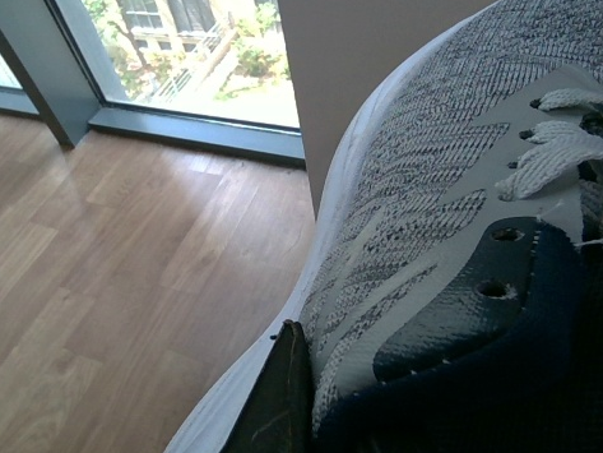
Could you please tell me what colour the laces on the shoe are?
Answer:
The laces are white.
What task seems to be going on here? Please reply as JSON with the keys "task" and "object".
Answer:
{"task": "holding or picking up a shoe", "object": "shoe"}
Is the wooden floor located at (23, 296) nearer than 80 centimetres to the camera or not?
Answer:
no
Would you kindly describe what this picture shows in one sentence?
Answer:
A grey knit sneaker with a white sole and dark blue trim is seen very close to the camera, with a wood-look floor and a bright window looking out on greenery and a building behind it.
